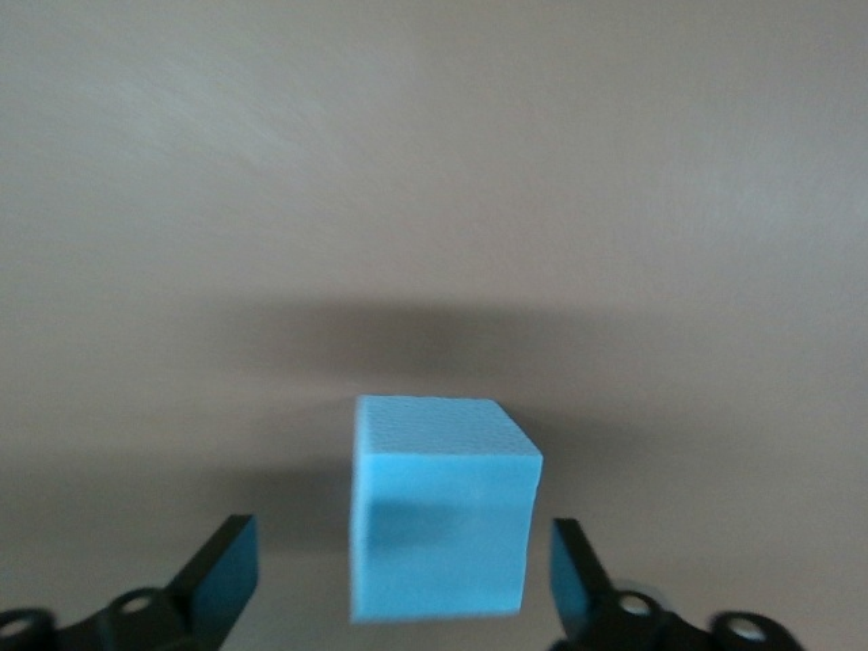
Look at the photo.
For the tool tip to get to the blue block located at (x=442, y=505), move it 1 cm to the right, 1 cm up and 1 cm back.
